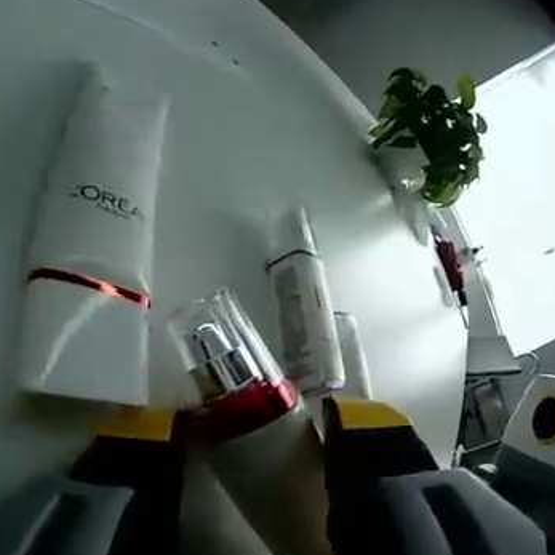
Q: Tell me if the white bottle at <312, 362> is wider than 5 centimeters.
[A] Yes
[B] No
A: B
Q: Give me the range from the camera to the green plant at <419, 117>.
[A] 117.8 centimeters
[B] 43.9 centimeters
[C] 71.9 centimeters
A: C
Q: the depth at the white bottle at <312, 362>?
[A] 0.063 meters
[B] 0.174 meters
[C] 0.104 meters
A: B
